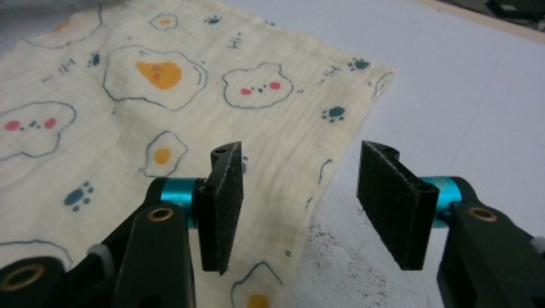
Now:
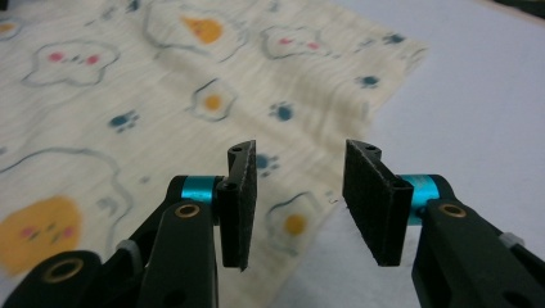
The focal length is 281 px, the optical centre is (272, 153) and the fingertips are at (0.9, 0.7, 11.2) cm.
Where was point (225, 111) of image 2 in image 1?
[175, 164]
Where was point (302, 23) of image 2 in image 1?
[264, 57]
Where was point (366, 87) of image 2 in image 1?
[331, 119]
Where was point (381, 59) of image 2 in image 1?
[347, 87]
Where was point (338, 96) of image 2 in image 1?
[301, 133]
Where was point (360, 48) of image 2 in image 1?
[325, 77]
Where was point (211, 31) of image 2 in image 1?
[169, 76]
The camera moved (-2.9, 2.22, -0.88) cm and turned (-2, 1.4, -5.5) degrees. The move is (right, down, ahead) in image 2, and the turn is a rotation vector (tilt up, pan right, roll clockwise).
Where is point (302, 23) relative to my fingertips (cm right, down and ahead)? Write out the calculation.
Match in image 1: (264, 57)
Lens distortion: small
Without the rotation = (264, 57) rotated by (2, -1.4, 5.5) degrees = (267, 45)
Disparity in x = 267 - 302 = -35 px
Pixels from centre = 267 - 272 = -5 px
Depth = (focal length · move right - pixels from centre · move ahead) / disparity = (281 · (-2.9) - (-5) · (-0.88)) / (-35) = (-814.9 - 4.4) / (-35) = -819.3 / (-35) = 23.4 cm
Right of the camera = (x - centre x) · depth / focal length = (302 - 272) · 23.4 / 281 = 2.5 cm
Down from the camera = (y - centre y) · depth / focal length = (23 - 153) · 23.4 / 281 = -10.8 cm
From the fingertips = (right, down, depth) - fingertips = (2.5, -10.8, 23.4) - (0.9, 0.7, 11.2) = (1.6, -11.5, 12.2) cm
Between the fingers? no
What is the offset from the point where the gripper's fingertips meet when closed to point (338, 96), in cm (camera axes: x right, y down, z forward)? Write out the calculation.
Match in image 1: (301, 133)
Lens distortion: small
Without the rotation = (301, 133) rotated by (2, -1.4, 5.5) degrees = (296, 126)
Disparity in x = 296 - 338 = -42 px
Pixels from centre = 296 - 272 = 24 px
Depth = (focal length · move right - pixels from centre · move ahead) / disparity = (281 · (-2.9) - 24 · (-0.88)) / (-42) = (-814.9 - (-21.12)) / (-42) = -793.78 / (-42) = 18.9 cm
Right of the camera = (x - centre x) · depth / focal length = (338 - 272) · 18.9 / 281 = 4.4 cm
Down from the camera = (y - centre y) · depth / focal length = (96 - 153) · 18.9 / 281 = -3.8 cm
From the fingertips = (right, down, depth) - fingertips = (4.4, -3.8, 18.9) - (0.9, 0.7, 11.2) = (3.5, -4.5, 7.7) cm
Between the fingers? no
